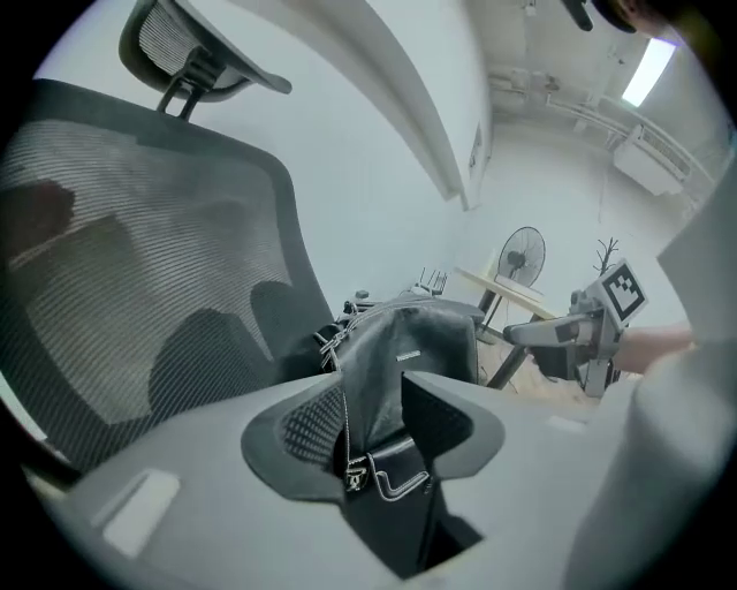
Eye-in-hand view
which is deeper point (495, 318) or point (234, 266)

point (495, 318)

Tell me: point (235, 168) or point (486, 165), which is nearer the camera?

point (235, 168)

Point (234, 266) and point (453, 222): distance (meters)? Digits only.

2.05

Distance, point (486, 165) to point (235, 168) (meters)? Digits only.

2.75

